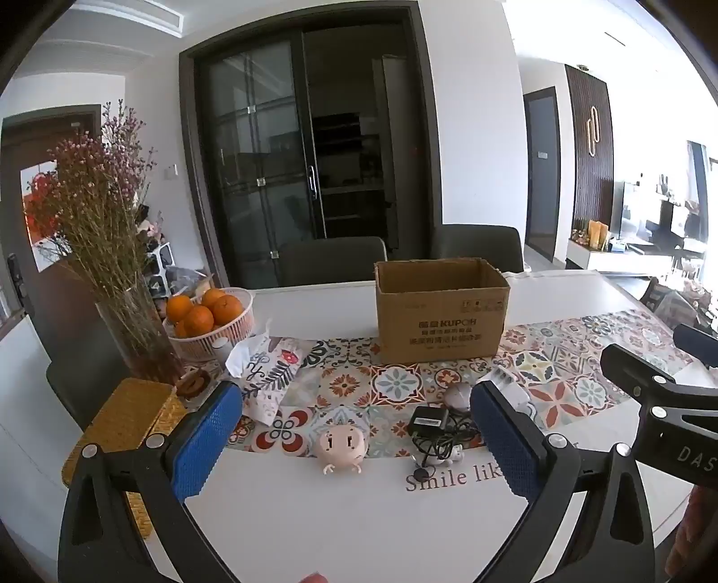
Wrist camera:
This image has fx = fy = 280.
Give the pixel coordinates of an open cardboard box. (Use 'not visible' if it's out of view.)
(441, 310)
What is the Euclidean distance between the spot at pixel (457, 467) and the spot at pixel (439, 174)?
Around 150.4 cm
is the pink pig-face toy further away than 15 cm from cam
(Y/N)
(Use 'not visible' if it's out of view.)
Y
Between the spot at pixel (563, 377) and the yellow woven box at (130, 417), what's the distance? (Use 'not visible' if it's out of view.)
Around 77.2 cm
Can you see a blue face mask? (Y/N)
N
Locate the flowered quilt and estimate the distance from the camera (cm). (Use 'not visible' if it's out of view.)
not visible
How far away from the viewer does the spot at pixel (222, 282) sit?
Around 183.5 cm
